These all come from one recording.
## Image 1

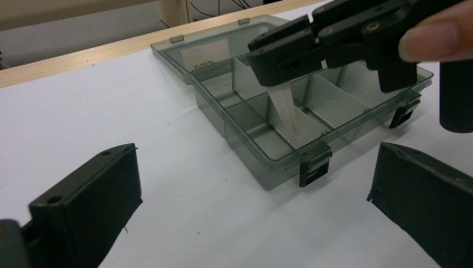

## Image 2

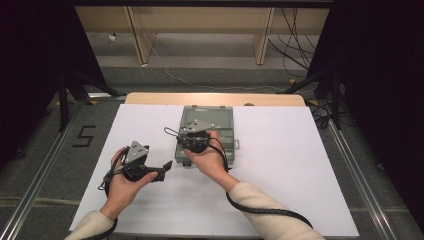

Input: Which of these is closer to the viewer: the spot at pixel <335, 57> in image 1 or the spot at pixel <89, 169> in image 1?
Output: spot at pixel <89, 169> in image 1
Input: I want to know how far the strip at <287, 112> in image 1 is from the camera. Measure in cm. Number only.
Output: 16.8
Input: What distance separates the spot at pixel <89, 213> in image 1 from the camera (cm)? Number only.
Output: 6.3
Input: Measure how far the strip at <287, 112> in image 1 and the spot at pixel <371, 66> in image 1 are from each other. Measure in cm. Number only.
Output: 6.3
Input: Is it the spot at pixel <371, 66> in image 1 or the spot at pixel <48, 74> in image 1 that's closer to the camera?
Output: spot at pixel <371, 66> in image 1
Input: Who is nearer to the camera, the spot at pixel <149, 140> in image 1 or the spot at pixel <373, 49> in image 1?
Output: spot at pixel <373, 49> in image 1
